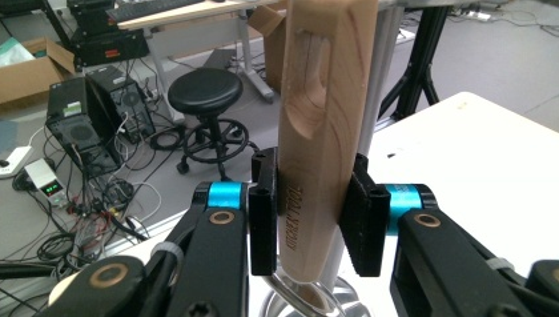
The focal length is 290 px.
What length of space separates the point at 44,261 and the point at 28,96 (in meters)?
1.437

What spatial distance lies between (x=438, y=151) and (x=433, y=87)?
1064 millimetres

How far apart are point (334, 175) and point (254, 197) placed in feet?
0.083

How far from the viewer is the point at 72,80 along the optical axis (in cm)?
146.7

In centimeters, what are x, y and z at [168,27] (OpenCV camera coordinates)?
(-66.7, -78.7, 172.3)

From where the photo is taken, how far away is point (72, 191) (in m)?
1.373

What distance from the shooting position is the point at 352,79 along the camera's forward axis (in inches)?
2.96

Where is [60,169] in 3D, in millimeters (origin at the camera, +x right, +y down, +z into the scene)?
(-1133, 59, 1483)

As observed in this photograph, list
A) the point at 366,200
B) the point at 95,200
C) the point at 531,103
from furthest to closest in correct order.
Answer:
the point at 531,103 → the point at 95,200 → the point at 366,200

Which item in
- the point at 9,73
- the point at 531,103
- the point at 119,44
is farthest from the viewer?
the point at 119,44

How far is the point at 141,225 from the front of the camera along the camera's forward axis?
1.253 m

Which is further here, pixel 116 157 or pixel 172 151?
pixel 172 151

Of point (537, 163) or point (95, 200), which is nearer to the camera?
point (537, 163)

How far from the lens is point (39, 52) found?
6.997 ft

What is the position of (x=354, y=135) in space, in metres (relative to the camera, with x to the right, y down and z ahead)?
(0.022, -0.007, 0.083)

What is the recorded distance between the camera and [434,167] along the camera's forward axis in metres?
0.555

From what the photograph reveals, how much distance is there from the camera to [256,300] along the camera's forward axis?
39.3 cm

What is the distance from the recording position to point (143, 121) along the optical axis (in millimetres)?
1583

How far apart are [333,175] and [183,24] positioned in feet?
6.392

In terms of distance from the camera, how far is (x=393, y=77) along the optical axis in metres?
2.070

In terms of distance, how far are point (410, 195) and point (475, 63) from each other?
262.4 centimetres

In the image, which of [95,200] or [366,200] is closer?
[366,200]

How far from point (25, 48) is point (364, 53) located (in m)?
2.874
